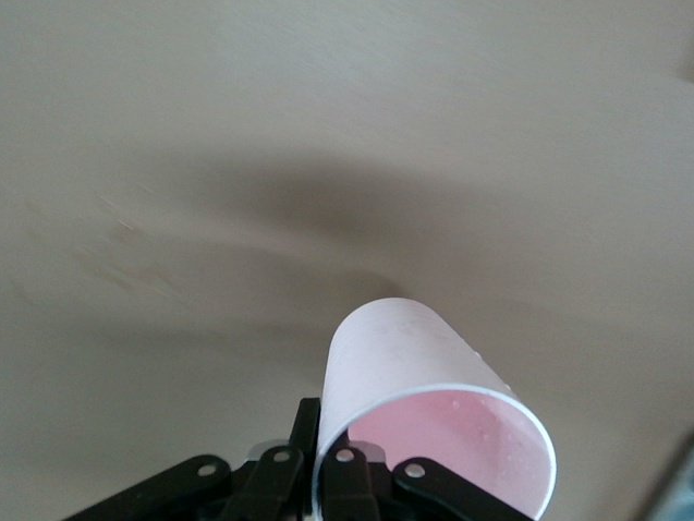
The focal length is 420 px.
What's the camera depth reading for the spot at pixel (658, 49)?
8.4 in
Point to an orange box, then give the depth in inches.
not in view
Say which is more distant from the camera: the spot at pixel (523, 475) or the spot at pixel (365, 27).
the spot at pixel (365, 27)
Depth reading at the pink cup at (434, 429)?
7.5 in
